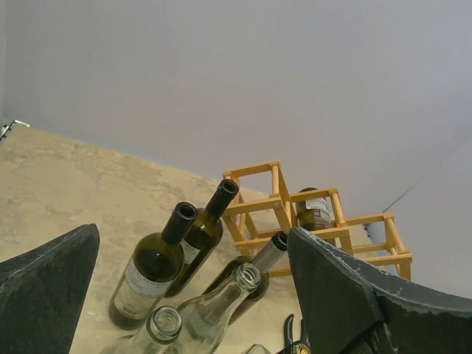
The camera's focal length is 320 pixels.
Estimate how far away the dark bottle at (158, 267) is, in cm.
44.4
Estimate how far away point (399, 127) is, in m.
0.875
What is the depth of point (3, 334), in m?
0.078
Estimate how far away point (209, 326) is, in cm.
40.3
